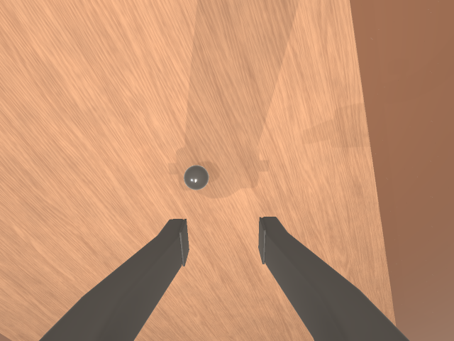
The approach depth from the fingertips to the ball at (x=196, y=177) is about 18.8 cm.
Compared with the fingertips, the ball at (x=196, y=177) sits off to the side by 4.6 cm left.
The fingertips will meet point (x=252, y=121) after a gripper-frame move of 4.6 cm right, 6.0 cm up and 22.4 cm forward.
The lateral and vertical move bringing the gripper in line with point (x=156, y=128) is 11.2 cm left and 4.9 cm up.
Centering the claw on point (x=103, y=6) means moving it 15.9 cm left and 20.8 cm up.
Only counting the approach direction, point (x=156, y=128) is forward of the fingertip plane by 21.9 cm.
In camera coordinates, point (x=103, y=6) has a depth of 25.2 cm.
